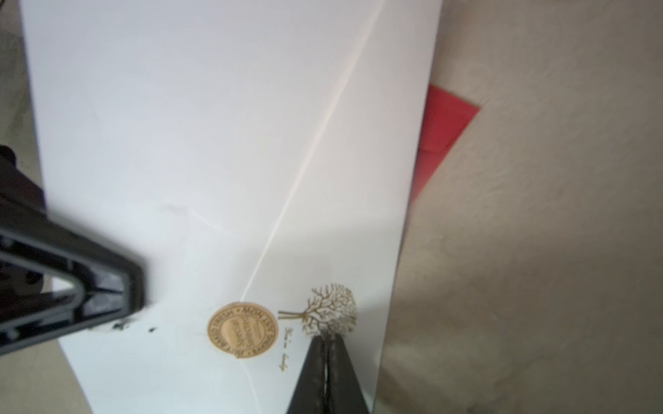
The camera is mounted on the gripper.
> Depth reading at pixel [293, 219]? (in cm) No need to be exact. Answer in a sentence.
Its depth is about 9 cm.
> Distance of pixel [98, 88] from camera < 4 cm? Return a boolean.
false
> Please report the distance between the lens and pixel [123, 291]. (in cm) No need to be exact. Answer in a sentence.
Pixel [123, 291] sits about 8 cm away.
